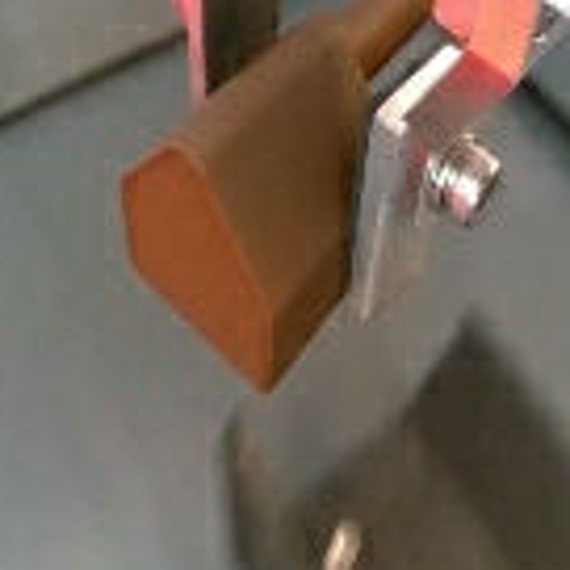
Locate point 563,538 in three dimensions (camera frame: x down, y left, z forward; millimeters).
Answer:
(68, -100, 235)

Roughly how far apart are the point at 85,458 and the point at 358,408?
4.24 inches

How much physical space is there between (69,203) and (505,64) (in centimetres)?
24.4

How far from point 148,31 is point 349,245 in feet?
0.830

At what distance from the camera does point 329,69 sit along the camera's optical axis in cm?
13.3

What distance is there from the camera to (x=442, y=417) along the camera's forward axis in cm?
25.7

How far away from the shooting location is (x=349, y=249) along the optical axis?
13.6 centimetres

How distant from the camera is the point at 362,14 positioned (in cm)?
15.3

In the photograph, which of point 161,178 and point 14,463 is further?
point 14,463

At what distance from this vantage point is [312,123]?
0.130 metres

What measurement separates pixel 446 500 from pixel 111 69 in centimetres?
23.8

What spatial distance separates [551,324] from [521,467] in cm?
5.7

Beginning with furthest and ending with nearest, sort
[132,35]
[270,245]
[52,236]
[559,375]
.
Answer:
1. [132,35]
2. [52,236]
3. [559,375]
4. [270,245]

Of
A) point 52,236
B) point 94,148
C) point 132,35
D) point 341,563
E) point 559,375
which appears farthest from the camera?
point 132,35

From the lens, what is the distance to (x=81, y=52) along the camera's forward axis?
0.340 meters

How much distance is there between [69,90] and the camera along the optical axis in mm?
342

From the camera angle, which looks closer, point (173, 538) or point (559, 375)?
point (173, 538)

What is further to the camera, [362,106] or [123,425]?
[123,425]

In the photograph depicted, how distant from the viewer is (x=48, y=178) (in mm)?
317

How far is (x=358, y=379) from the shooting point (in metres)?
0.268

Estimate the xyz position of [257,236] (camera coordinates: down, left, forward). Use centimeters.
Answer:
(-0.7, 0.5, 12.1)

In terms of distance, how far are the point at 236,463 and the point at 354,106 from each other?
0.142 metres

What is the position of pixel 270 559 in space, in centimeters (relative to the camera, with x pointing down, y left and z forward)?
(7.3, 0.5, 22.9)
